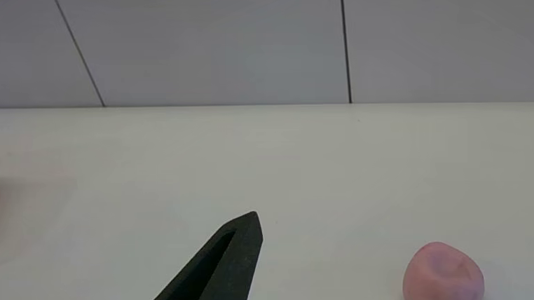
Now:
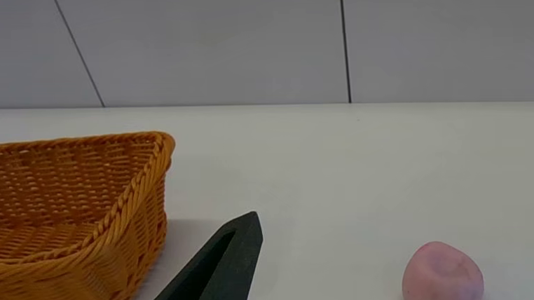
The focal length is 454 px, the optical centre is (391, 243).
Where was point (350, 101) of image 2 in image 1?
[350, 102]
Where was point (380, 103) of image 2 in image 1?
[380, 103]
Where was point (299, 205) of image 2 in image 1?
[299, 205]
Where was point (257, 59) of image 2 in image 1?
[257, 59]
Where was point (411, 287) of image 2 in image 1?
[411, 287]
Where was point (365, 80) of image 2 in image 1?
[365, 80]
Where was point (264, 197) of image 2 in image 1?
[264, 197]
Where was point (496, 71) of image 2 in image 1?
[496, 71]
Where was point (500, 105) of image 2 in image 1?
[500, 105]
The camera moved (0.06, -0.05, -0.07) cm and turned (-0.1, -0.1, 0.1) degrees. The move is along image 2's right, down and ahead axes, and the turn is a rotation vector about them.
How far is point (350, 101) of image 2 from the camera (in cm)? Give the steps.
In image 1: (350, 102)
Lens distortion: small
Without the rotation = (350, 102) rotated by (0.1, 0.1, -0.1) degrees = (351, 101)
Parallax in x = 351 − 350 = 1 px, too small to triangulate
Estimated depth ≈ 69.8 cm
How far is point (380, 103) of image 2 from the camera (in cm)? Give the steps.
In image 1: (380, 103)
Lens distortion: small
Without the rotation = (380, 103) rotated by (0.1, 0.1, -0.1) degrees = (381, 102)
Parallax in x = 381 − 380 = 1 px, too small to triangulate
Estimated depth ≈ 69.6 cm
